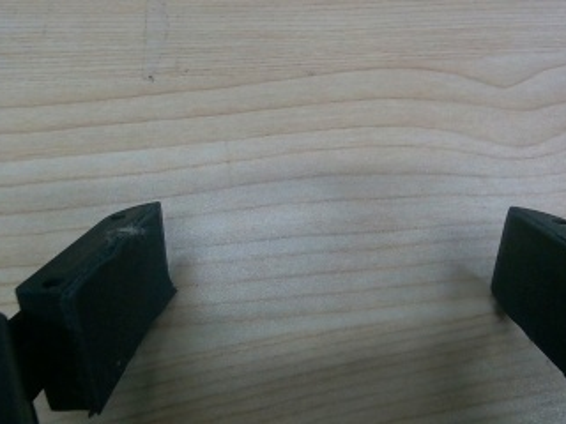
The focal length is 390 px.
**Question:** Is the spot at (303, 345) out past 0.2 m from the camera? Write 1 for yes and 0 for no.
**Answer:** 0

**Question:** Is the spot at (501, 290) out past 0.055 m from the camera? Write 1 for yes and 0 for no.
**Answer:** 1

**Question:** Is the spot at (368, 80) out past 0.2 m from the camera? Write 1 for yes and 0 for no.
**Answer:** 0

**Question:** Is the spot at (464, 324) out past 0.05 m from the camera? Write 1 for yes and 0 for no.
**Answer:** 1

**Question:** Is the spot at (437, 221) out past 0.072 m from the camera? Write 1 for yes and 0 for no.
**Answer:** 1

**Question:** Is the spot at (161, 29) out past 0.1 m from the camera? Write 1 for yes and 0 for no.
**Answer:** 1

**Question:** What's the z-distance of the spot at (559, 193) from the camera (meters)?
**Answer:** ~0.113 m

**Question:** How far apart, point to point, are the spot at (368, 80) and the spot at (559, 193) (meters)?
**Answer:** ~0.071 m

